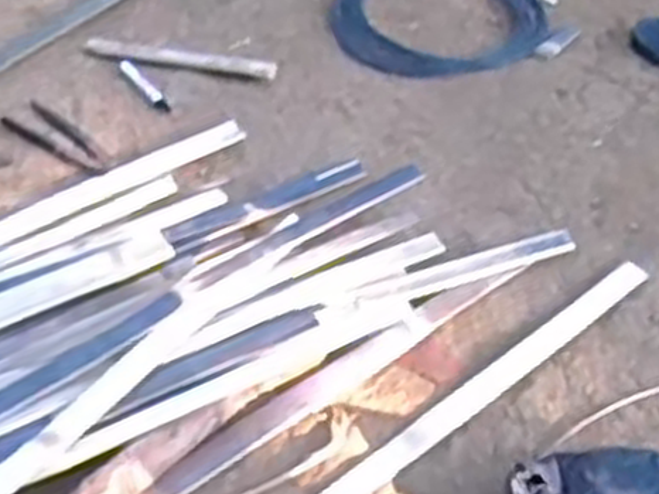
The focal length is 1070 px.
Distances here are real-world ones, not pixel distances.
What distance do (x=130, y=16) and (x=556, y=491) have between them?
3.654 ft

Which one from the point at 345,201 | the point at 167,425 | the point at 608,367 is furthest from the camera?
the point at 345,201

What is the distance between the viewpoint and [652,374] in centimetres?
116.9

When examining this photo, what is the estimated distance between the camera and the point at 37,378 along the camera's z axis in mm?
1071

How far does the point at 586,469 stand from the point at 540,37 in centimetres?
90.4

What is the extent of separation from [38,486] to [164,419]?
123mm

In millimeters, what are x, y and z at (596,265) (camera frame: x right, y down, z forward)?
(330, 24, 1305)

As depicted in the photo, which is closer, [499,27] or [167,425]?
[167,425]

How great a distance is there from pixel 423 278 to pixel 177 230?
0.294m

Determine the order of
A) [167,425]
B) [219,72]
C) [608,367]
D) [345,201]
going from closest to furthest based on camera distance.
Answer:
[167,425], [608,367], [345,201], [219,72]

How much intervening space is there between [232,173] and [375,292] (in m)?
0.317

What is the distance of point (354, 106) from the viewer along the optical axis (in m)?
1.541

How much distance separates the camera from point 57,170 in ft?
4.721

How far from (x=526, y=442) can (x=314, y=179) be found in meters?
0.449

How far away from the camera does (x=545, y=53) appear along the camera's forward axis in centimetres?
166.8

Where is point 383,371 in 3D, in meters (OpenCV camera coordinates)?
(0.059, 0.133, 1.162)

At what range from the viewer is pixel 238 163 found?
4.719ft

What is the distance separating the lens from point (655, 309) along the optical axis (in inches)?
48.73

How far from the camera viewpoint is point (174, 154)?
141.4cm

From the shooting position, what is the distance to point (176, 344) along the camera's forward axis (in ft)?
3.628

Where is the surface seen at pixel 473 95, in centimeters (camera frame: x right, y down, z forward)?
(21.5, -22.6, 158.0)

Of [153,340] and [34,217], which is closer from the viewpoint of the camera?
[153,340]

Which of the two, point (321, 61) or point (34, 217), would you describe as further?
point (321, 61)
